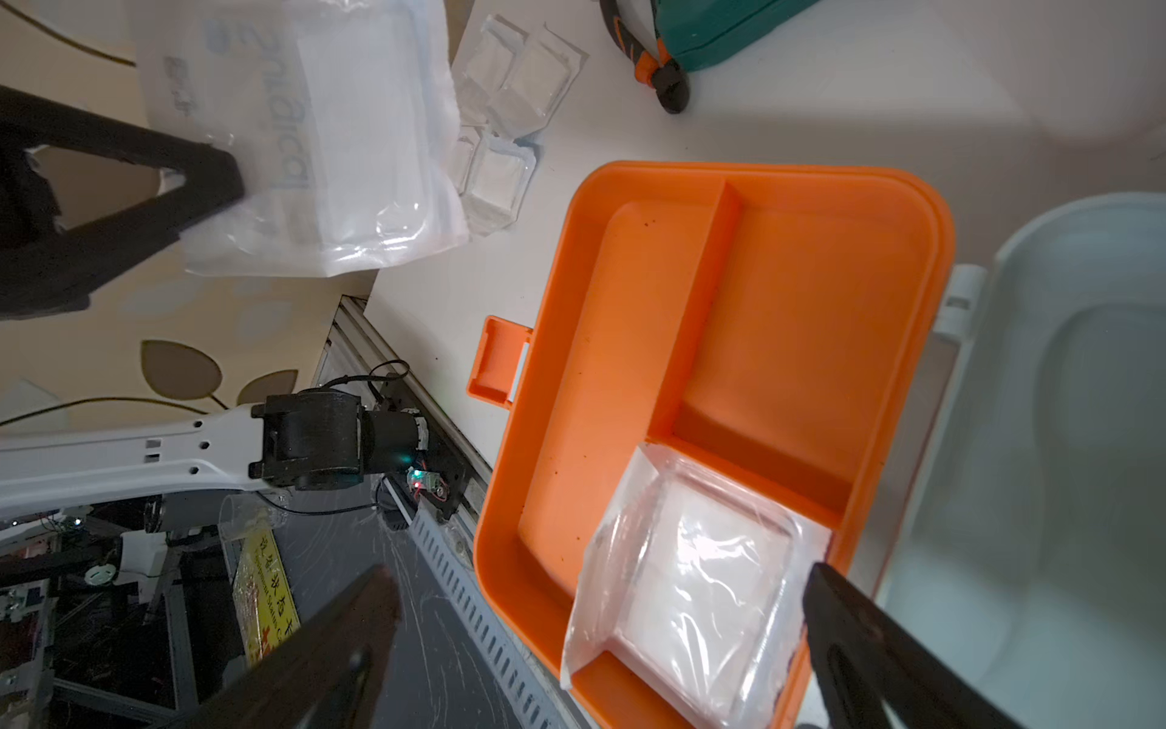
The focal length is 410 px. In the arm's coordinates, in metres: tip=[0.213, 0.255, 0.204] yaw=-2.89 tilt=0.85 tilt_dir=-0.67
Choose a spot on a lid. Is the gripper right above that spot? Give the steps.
Lid: at (1026, 581)
Going straight down, the gripper lands at: (719, 526)
Error right in the image ≈ 0.091 m
Error up in the image ≈ -0.007 m
Image right, in the arm's axes = (cos(yaw), sin(yaw)) = (cos(-2.89), sin(-2.89)) = (-0.969, -0.249)
Image up, in the arm's axes = (-sin(yaw), cos(yaw)) = (0.249, -0.969)
Move = error right × image right + error up × image up = 0.091 × (-0.969, -0.249) + (-0.007) × (0.249, -0.969) = (-0.090, -0.016) m
Goal = tip + move = (0.213, 0.255) + (-0.090, -0.016) = (0.123, 0.239) m
Length of the move = √((-0.090)² + (-0.016)²) = 0.091 m
Lined up (within 0.02 m)? 0.091 ≥ 0.02, so no
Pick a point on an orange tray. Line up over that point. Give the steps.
Orange tray: at (747, 287)
Going straight down, the gripper lands at: (719, 526)
Error right in the image ≈ 0.016 m
Error up in the image ≈ 0.094 m
Image right, in the arm's axes = (cos(yaw), sin(yaw)) = (cos(-2.89), sin(-2.89)) = (-0.969, -0.249)
Image up, in the arm's axes = (-sin(yaw), cos(yaw)) = (0.249, -0.969)
Move = error right × image right + error up × image up = 0.016 × (-0.969, -0.249) + 0.094 × (0.249, -0.969) = (0.008, -0.095) m
Goal = tip + move = (0.213, 0.255) + (0.008, -0.095) = (0.221, 0.160) m
Length of the move = √(0.008² + (-0.095)²) = 0.095 m
Lined up before the move (within 0.02 m)? 0.095 ≥ 0.02, so no
